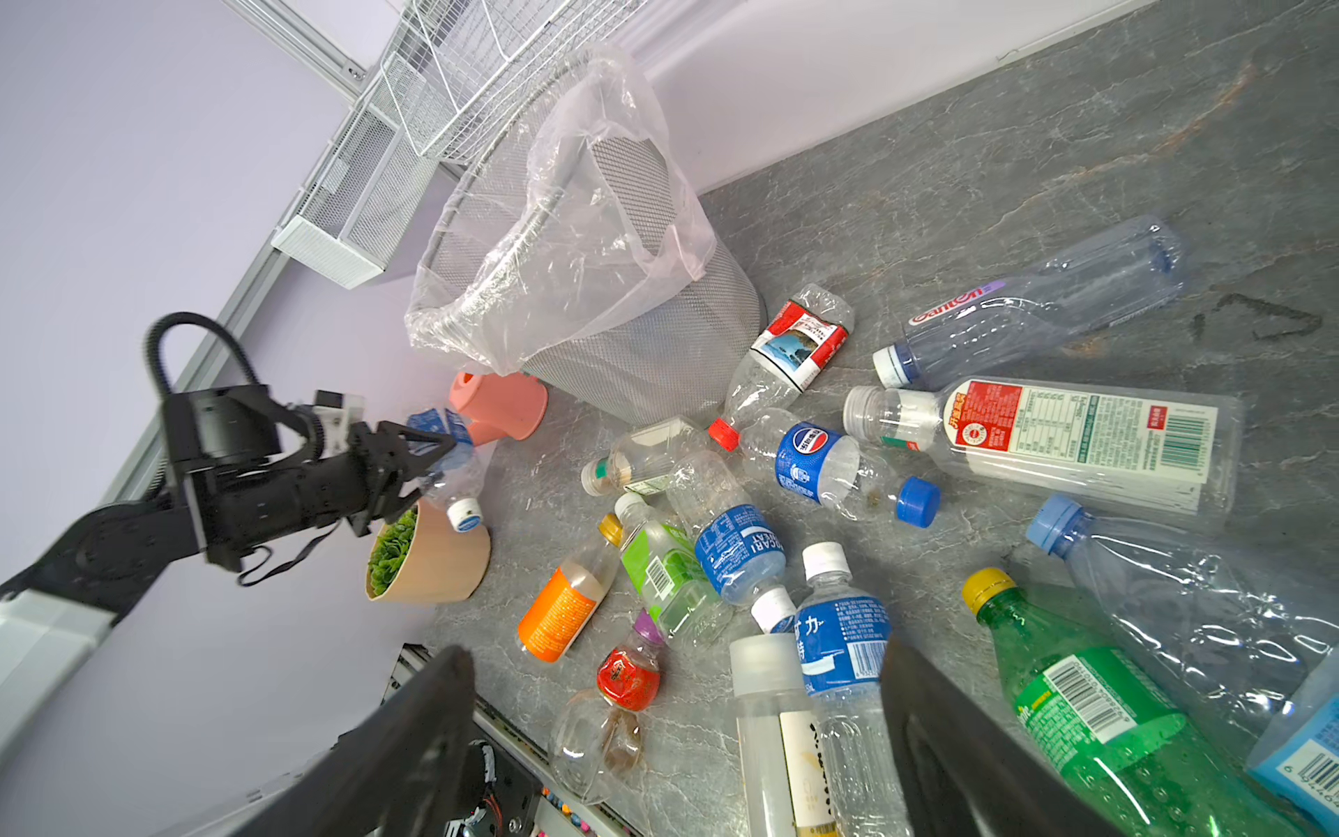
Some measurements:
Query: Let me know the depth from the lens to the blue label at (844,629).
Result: Estimated at 0.300 metres.
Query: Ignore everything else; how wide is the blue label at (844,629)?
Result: 0.059 metres or so.
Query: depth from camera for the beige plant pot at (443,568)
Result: Roughly 0.644 metres from the viewpoint.
